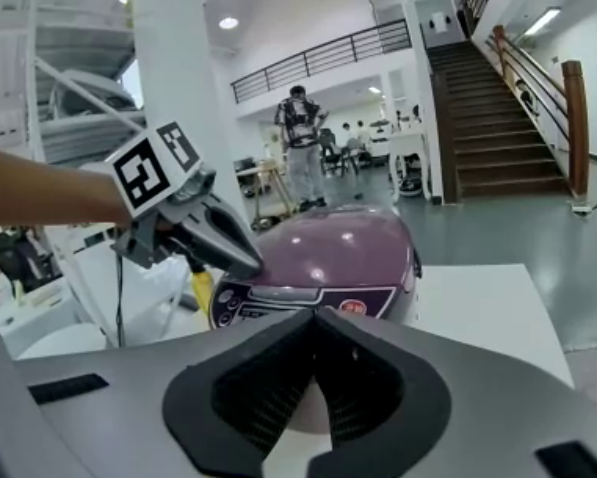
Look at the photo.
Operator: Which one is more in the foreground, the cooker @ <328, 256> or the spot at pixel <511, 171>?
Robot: Closer: the cooker @ <328, 256>
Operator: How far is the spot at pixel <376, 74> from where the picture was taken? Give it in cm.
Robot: The camera is 490.5 cm from the spot at pixel <376, 74>.
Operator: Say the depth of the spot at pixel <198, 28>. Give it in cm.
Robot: Estimated at 72.9 cm.
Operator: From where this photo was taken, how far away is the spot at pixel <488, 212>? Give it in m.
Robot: That's 1.736 m.
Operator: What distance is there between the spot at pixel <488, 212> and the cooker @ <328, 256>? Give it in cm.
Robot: roughly 220.9 cm
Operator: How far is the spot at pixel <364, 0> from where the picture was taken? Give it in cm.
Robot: Estimated at 419.6 cm.
